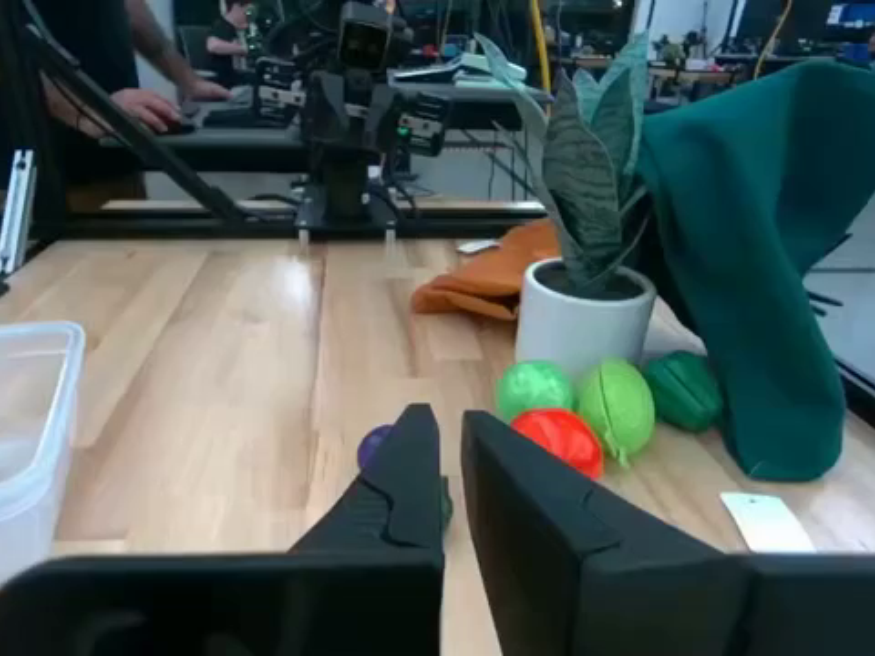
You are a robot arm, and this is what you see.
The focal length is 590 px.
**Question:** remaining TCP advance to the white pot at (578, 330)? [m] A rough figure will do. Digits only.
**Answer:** 0.30

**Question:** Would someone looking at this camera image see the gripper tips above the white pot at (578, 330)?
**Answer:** No

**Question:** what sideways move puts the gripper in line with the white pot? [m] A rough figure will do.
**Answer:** 0.13 right

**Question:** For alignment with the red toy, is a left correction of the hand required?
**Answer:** No

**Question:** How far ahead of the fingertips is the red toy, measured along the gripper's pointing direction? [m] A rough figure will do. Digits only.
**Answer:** 0.19

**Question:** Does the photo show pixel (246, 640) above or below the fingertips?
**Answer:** Below

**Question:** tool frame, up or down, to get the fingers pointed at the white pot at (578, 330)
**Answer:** down

